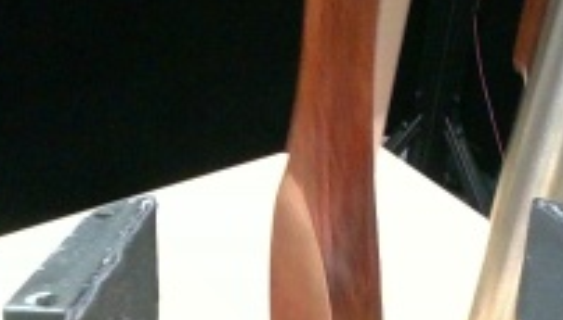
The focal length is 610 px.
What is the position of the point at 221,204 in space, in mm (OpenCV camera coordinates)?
(-59, 44, 596)

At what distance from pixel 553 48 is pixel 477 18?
1380 mm

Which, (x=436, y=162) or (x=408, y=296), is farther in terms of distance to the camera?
(x=436, y=162)

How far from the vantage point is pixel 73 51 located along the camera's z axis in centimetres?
110.7

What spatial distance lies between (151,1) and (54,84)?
23.7 centimetres

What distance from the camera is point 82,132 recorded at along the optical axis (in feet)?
3.89

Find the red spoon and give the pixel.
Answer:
(330, 318)

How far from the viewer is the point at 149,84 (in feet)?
3.99

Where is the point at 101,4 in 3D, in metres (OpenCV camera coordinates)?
(-0.322, -0.278, 1.097)

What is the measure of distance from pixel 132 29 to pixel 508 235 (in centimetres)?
107.7

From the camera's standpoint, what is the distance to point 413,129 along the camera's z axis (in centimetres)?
157.1

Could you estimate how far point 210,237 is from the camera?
0.55 meters

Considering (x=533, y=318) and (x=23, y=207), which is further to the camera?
(x=23, y=207)

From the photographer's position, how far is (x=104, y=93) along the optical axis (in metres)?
1.17

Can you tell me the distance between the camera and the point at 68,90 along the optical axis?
113.4 centimetres

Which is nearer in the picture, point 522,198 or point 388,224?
point 522,198

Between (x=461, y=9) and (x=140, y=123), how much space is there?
2.494 ft

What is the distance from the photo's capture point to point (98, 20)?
1.11m
